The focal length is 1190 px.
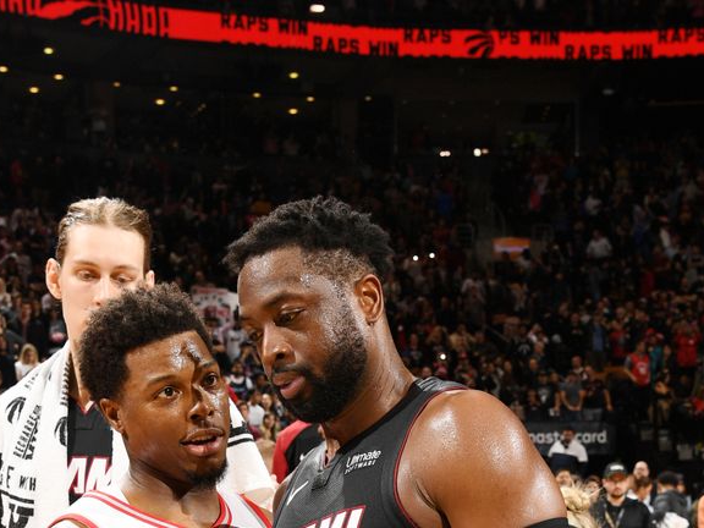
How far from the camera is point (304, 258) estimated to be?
245cm

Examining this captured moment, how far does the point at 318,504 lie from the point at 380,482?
0.76 ft

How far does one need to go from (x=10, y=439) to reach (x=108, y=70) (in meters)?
23.3

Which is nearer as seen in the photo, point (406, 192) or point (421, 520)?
point (421, 520)

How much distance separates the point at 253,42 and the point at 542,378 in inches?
427

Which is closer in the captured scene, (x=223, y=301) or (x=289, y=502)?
(x=289, y=502)

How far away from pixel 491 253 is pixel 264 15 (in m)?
6.83

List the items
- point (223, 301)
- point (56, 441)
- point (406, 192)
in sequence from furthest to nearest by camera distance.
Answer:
point (406, 192)
point (223, 301)
point (56, 441)

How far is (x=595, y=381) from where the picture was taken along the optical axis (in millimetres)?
16911

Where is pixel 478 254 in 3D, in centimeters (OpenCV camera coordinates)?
(257, -19, 2425)

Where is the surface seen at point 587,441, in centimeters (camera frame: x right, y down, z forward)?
(308, 233, 1570)

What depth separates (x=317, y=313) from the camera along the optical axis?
2403 mm

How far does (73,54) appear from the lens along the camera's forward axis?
83.0ft

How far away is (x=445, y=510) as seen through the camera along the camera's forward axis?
2.16 m

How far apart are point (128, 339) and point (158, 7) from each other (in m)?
21.4

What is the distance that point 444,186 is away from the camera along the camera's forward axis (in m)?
25.4

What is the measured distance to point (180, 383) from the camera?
8.74ft

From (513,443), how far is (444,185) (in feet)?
77.0

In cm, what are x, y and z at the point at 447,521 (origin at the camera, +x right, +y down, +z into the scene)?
(17, 47, 217)

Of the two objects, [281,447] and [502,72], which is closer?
[281,447]

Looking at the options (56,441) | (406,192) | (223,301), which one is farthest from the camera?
(406,192)

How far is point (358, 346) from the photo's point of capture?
2.43 metres

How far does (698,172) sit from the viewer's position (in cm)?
2446
